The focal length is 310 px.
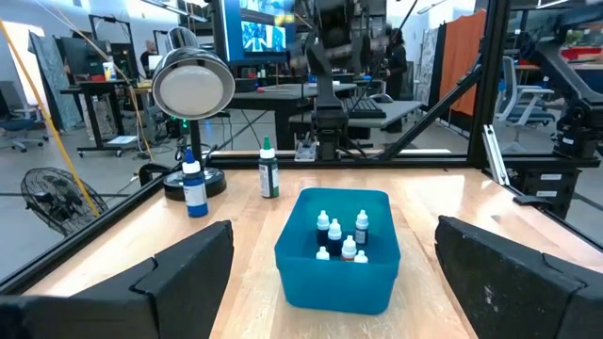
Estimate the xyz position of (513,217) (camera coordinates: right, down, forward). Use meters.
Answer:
(0.351, 0.075, 0.507)

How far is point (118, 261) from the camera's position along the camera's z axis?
0.422 meters

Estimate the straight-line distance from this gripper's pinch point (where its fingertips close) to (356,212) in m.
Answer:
0.342

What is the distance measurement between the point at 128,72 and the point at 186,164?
3.594m

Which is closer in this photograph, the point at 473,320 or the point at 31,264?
the point at 473,320

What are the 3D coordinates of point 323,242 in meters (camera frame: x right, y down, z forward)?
(0.027, 0.097, 0.423)

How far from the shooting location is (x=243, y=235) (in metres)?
0.480

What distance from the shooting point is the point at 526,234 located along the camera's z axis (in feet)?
1.496

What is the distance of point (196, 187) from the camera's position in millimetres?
525

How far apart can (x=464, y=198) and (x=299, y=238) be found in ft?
1.207

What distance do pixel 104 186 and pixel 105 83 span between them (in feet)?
4.622

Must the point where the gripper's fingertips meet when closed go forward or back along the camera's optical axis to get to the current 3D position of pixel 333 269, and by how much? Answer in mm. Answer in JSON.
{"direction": "forward", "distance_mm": 183}

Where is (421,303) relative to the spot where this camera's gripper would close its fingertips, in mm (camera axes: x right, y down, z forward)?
(119, 125, 223)

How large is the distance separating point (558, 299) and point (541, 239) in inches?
19.23

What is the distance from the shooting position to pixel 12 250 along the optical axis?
1.816m

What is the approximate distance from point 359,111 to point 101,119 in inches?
143.90

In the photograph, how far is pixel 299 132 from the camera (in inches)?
45.19

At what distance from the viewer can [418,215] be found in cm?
52.5

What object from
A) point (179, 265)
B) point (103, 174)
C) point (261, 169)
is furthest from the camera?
point (103, 174)

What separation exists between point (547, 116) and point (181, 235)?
4.057 metres

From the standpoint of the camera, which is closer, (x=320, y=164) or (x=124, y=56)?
(x=320, y=164)

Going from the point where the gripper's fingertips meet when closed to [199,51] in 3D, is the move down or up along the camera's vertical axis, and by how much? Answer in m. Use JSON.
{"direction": "up", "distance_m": 0.222}

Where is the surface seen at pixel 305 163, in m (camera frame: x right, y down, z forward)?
(0.004, -0.023, 0.775)

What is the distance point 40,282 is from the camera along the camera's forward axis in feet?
1.257

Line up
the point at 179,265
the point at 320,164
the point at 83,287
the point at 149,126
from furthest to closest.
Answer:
the point at 149,126 → the point at 320,164 → the point at 83,287 → the point at 179,265

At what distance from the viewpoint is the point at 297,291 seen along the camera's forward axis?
318 mm

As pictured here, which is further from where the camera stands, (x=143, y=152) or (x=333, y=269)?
(x=143, y=152)
